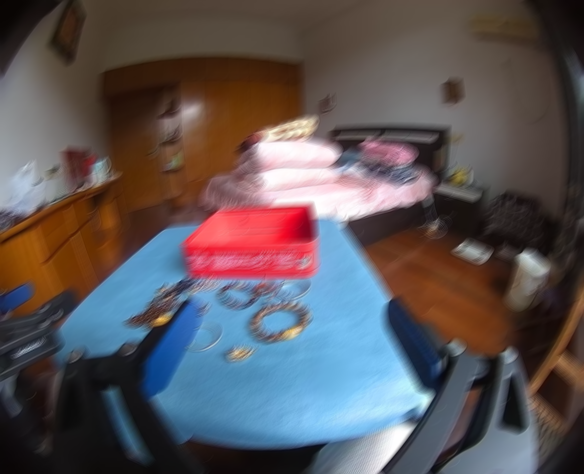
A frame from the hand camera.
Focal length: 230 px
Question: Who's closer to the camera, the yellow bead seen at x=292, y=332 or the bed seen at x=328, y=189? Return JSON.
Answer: {"answer": "yellow bead"}

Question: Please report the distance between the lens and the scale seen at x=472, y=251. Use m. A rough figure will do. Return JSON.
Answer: {"answer_m": 1.4}

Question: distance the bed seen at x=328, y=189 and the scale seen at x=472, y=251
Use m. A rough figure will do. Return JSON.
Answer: {"answer_m": 1.3}

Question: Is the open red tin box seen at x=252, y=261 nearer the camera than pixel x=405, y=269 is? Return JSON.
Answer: {"answer": true}

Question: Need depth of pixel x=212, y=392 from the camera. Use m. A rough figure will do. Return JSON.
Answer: {"answer_m": 0.2}

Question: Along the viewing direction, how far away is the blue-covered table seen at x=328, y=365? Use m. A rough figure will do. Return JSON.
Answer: {"answer_m": 0.2}

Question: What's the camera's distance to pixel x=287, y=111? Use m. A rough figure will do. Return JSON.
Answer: {"answer_m": 3.7}

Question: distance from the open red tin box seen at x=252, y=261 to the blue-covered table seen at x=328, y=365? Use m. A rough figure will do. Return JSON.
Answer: {"answer_m": 0.2}

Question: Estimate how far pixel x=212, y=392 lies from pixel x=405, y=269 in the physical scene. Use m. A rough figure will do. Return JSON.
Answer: {"answer_m": 1.4}

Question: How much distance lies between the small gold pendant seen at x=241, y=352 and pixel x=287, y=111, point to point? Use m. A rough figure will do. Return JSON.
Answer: {"answer_m": 4.2}

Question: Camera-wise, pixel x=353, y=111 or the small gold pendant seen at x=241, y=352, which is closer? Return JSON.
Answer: {"answer": "small gold pendant seen at x=241, y=352"}

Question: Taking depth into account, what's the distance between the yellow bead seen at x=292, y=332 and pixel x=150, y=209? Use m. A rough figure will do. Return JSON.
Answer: {"answer_m": 4.0}

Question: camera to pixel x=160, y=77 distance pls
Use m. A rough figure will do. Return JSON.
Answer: {"answer_m": 2.3}

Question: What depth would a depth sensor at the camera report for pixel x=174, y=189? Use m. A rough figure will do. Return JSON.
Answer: {"answer_m": 3.3}

